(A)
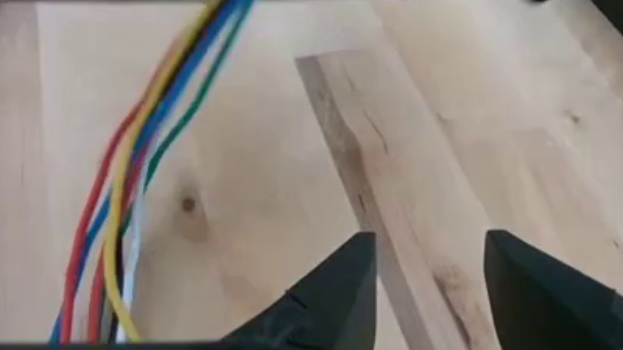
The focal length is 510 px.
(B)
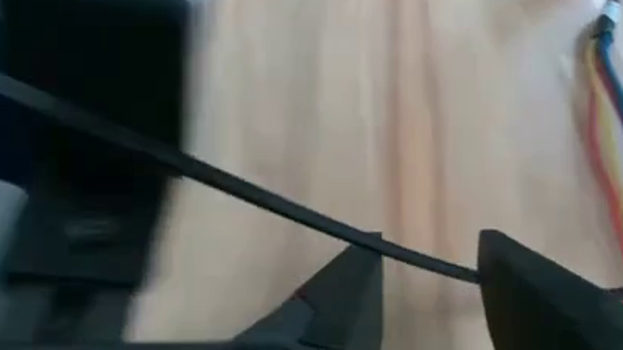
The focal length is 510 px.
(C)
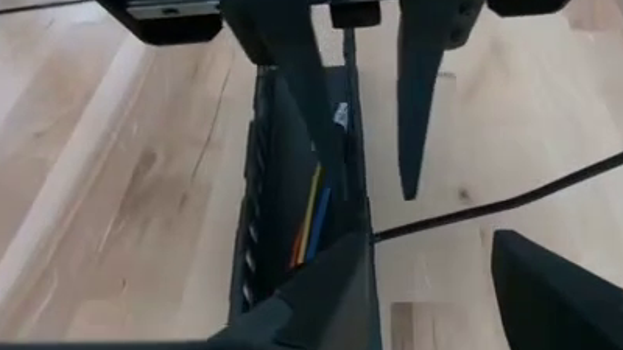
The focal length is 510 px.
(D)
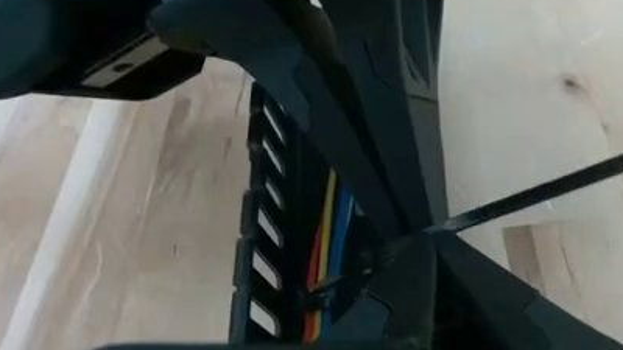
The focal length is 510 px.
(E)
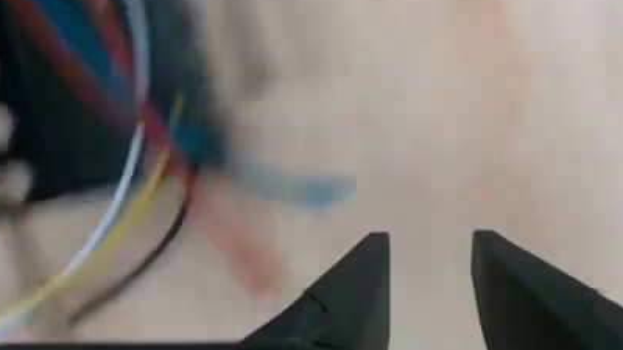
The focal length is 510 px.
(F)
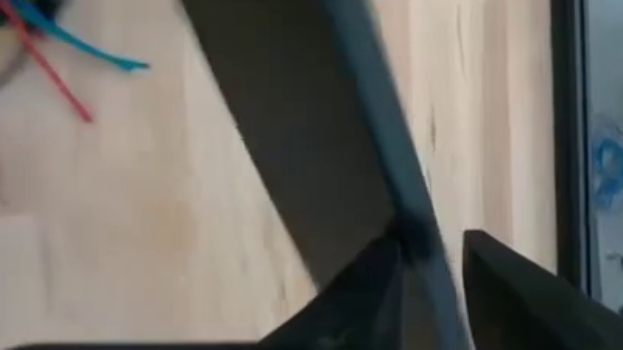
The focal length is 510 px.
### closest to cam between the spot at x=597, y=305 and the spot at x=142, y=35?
The spot at x=597, y=305 is in front.

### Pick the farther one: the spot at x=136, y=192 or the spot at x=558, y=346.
The spot at x=136, y=192, it's more distant.

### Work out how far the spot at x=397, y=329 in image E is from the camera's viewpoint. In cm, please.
The spot at x=397, y=329 in image E sits about 15.6cm away.

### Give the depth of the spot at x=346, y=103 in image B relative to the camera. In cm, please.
It's 14.4cm away.

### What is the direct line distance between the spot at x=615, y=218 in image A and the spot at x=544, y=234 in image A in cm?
approx 3.1cm

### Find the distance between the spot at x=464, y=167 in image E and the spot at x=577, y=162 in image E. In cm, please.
Somewhere around 4.0cm.

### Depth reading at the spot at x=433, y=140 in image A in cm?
18.6cm or so.

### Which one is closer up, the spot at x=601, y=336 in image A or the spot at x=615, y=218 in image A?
Closer: the spot at x=601, y=336 in image A

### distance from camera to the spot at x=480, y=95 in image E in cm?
The camera is 15.3cm from the spot at x=480, y=95 in image E.

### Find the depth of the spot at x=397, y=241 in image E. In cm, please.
That's 15.4cm.

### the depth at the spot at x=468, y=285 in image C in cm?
The spot at x=468, y=285 in image C sits about 21.7cm away.

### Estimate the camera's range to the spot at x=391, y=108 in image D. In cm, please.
Close to 11.6cm.

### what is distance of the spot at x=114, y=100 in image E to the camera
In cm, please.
Depth: 14.7cm.

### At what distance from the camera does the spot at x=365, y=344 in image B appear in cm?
I'd say 7.3cm.

